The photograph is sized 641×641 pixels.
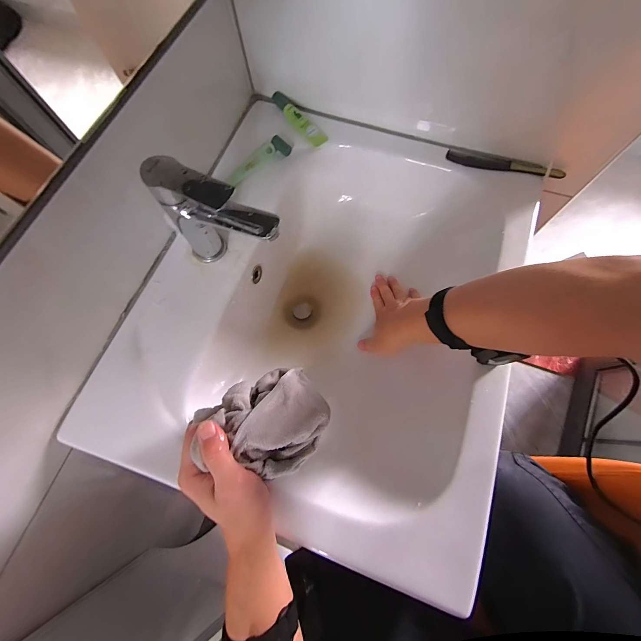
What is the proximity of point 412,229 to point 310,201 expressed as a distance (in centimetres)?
19.1

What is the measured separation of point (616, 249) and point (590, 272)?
1617mm

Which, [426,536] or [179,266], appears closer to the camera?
[426,536]

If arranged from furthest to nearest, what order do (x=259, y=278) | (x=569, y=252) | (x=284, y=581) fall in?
1. (x=569, y=252)
2. (x=259, y=278)
3. (x=284, y=581)

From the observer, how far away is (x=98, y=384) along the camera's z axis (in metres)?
0.380

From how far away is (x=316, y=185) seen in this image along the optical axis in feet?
1.774

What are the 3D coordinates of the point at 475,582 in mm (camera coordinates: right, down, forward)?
(157, 265, 307)

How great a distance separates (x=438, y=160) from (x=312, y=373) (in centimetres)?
40.5

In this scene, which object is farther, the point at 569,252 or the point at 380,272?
the point at 569,252

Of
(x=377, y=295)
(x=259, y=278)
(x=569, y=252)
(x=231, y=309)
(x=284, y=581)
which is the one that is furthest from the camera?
(x=569, y=252)

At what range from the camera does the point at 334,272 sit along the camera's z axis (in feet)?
1.913

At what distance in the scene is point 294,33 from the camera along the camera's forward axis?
17.48 inches

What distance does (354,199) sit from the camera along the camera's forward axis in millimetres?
554

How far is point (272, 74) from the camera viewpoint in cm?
49.7

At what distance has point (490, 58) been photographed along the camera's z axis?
491mm

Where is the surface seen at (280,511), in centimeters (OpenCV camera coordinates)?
(-4.3, 20.6, 32.7)

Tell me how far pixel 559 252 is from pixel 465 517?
147.7 cm

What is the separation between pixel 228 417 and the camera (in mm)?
292

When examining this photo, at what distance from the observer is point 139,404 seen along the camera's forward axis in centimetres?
37.5

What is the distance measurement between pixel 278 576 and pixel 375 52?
0.685 metres

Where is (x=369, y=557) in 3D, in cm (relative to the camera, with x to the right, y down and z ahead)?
(5.2, 25.1, 32.0)

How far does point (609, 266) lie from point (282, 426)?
287 mm

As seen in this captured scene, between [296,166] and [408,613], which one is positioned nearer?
[408,613]
